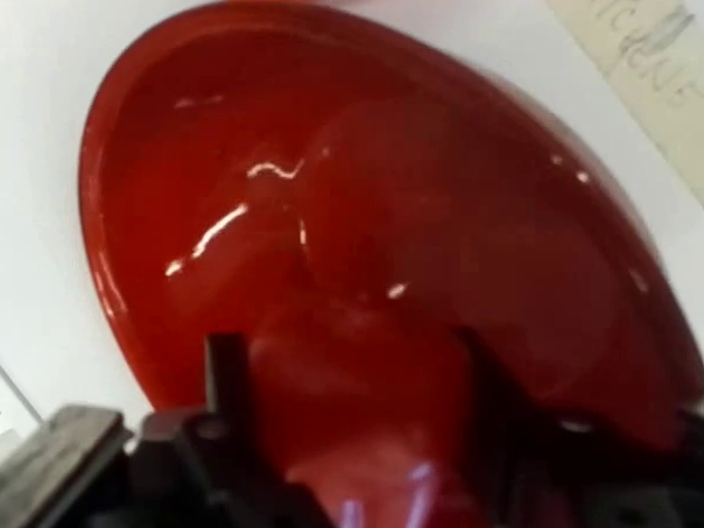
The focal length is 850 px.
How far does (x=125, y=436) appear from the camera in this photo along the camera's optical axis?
120 mm

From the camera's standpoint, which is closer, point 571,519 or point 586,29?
point 571,519

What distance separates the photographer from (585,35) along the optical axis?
0.24 meters

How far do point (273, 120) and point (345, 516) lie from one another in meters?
0.08

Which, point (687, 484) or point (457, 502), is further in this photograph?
point (457, 502)

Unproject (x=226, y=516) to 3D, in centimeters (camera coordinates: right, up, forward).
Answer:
(-1.4, -2.9, 9.7)

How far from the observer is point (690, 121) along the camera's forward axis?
9.80 inches

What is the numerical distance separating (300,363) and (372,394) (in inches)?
0.52

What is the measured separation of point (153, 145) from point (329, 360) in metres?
0.06

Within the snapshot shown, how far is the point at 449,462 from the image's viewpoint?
14.9 centimetres

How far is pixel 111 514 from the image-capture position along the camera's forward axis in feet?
0.36

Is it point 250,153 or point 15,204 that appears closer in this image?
point 250,153

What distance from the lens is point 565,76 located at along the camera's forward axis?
0.797 feet

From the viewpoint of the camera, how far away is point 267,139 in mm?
173

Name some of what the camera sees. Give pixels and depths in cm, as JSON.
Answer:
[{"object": "pepper", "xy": [368, 410], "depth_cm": 14.5}]

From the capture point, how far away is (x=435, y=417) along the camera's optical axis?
14.8 centimetres

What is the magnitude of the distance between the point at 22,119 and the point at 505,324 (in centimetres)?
14.8

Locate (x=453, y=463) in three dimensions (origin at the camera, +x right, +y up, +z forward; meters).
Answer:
(0.017, -0.034, 0.150)
